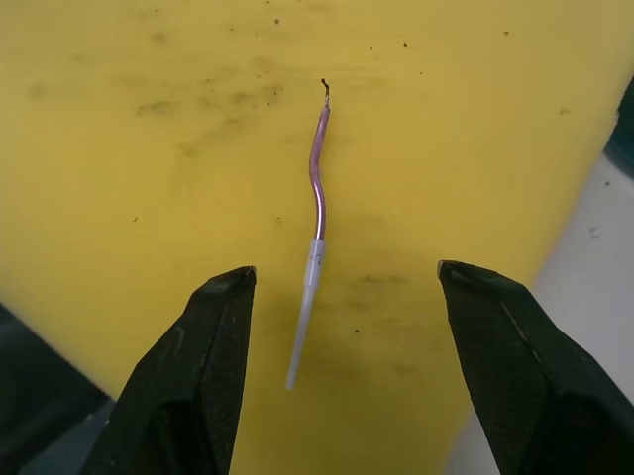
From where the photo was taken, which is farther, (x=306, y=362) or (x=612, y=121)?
(x=612, y=121)

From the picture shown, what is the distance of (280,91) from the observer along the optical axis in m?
0.14

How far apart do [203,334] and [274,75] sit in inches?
4.32

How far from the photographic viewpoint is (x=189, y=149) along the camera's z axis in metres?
0.14

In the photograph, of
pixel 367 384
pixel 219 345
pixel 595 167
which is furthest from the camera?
pixel 595 167

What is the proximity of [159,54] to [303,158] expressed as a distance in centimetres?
6.9

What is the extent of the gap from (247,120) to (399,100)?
5.8 centimetres

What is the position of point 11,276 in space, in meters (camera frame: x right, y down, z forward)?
(-0.095, 0.013, 0.117)

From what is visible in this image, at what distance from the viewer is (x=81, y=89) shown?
0.14m

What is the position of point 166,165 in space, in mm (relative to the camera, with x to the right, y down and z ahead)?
(-52, -24, 132)

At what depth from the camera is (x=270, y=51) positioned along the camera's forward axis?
0.15m

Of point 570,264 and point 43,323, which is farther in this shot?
point 570,264

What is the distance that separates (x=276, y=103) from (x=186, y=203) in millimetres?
50

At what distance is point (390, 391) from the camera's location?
111mm

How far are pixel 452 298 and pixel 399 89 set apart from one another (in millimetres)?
88

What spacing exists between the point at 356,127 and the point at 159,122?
0.233 ft

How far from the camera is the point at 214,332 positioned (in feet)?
0.23

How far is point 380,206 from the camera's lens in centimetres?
13.3

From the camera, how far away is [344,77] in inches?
5.80

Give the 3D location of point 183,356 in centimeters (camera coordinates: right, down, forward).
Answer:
(-2.3, 2.1, 6.5)

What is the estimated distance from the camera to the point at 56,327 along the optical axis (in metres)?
0.11

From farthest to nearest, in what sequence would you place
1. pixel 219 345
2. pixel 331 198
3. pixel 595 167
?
pixel 595 167 > pixel 331 198 > pixel 219 345
